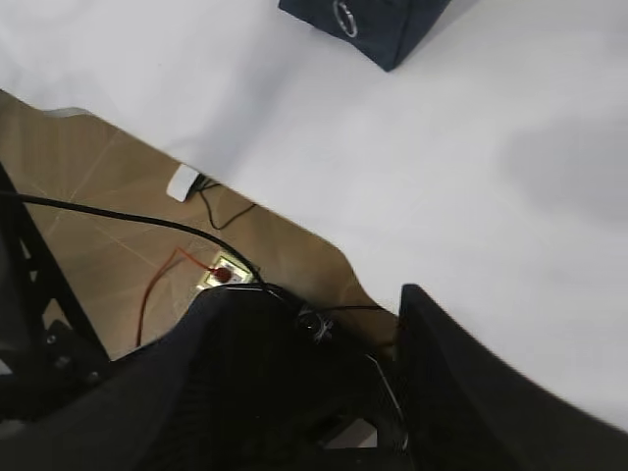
> Operator check: the bag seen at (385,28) left or right of TCP? Tell me briefly.
Hmm, right.
> How far to go forward till I'm level with the bag? Tell me briefly.
0.297 metres in the pointing direction.
> In the wrist camera's image, what's the vertical gap between the bag and the gripper's pointing direction? Answer in a sentence.
Offset is 0.051 metres up.
